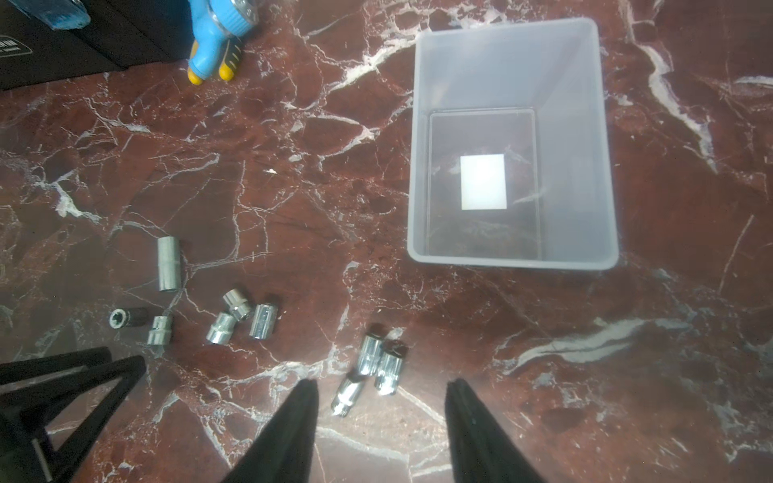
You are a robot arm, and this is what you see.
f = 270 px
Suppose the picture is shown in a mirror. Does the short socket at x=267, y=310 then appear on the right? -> Yes
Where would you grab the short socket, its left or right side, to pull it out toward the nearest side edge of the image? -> Left
